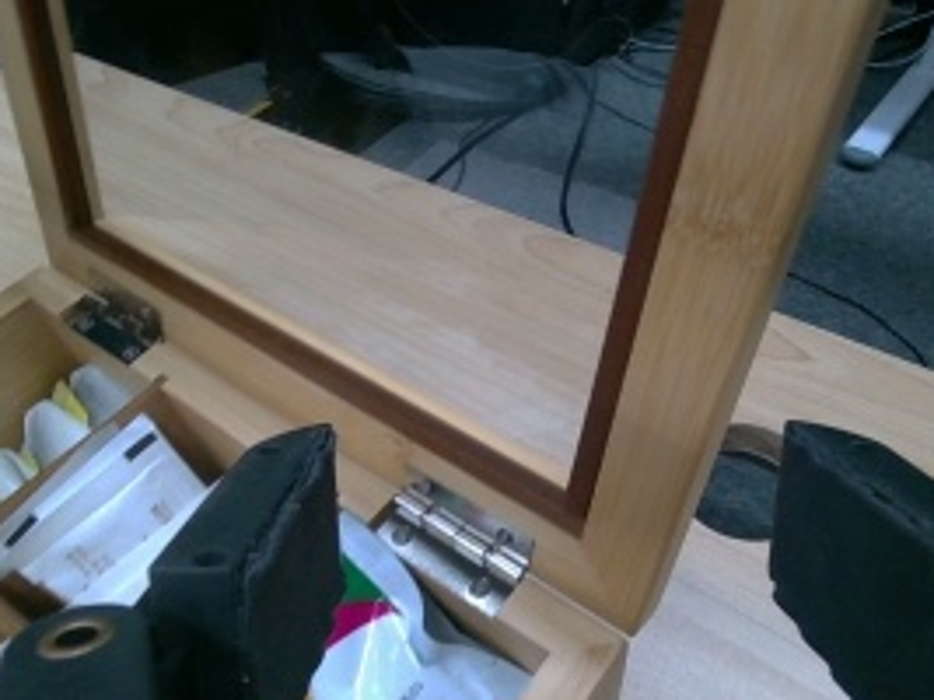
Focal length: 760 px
> Does the hinge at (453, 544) need to move down or up in the image so that it reaches the packet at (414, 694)?
Down.
> Would the hinge be too wide for fingers opened to 8 millimetres?
Yes.
